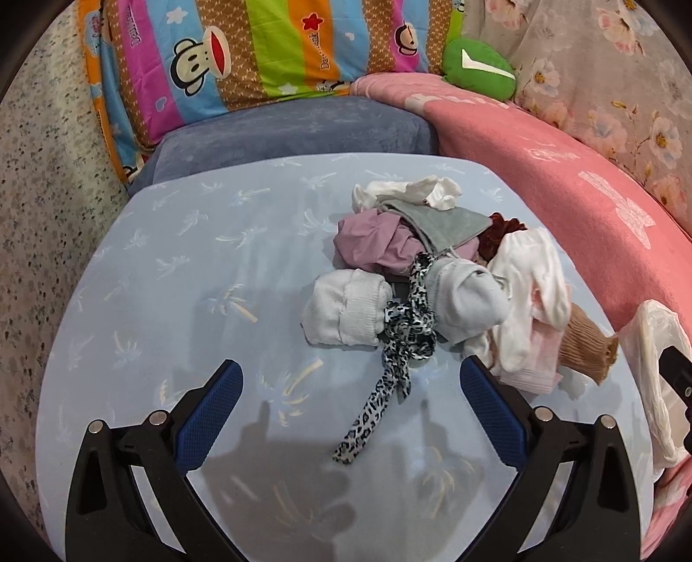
I'd like to know the distance between the leopard-print fabric ribbon at (389, 359) and the spot at pixel (420, 291).
Answer:
It comes to 1.9 in.
Give me the depth of the spot at pixel (129, 306).
Answer:
I'd say 7.8 in.
Find the distance between the pale blue palm-print cushion at (164, 268) and the camera.
Answer:
Its depth is about 9.1 in.
